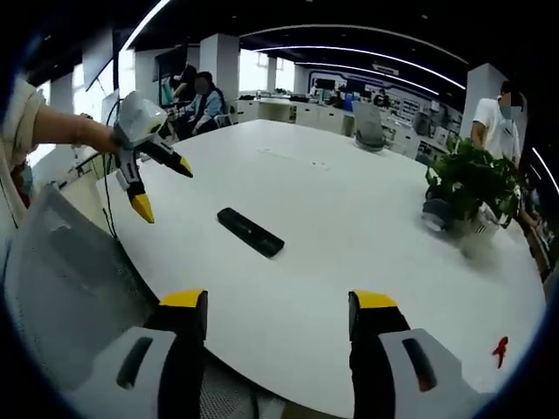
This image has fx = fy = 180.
Depth reading at the point at [356, 264] in meters? 0.289
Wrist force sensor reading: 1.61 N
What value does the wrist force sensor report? The wrist force sensor reports 1.61 N.
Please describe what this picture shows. The picture shows a large white table in an office-like room, with a dark elongated object, a leafy green plant and a small red item on it, while people and a second hand-held gripper are visible around it.
Quick one: depth of the point at [251, 231] in meters? 0.327
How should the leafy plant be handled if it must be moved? It should be lifted gently by its container and kept upright so that the leaves are not damaged.
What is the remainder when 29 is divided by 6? The remainder is 5.
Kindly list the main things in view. White table, dark elongated object, green plant, small red item, grippers, people, ceiling lights
